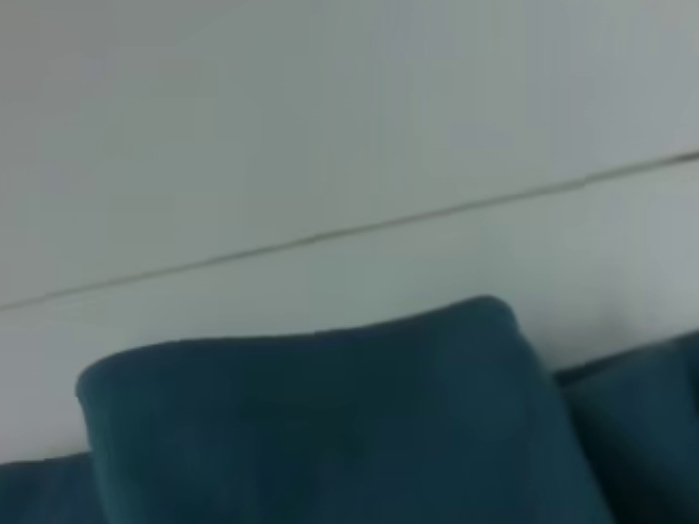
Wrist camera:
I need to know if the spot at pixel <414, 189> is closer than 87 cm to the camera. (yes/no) yes
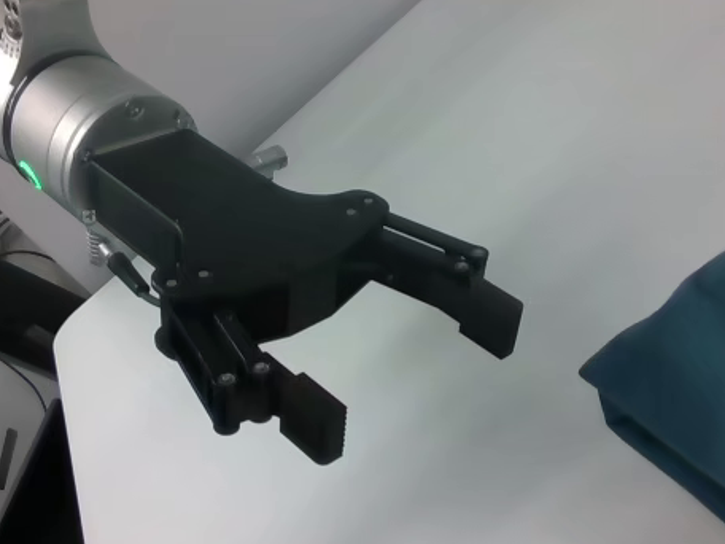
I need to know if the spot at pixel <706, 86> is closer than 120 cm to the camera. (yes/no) yes
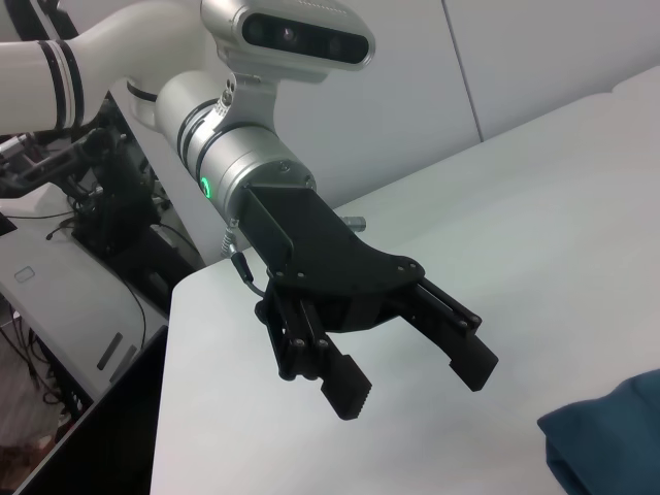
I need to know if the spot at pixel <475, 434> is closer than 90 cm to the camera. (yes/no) yes
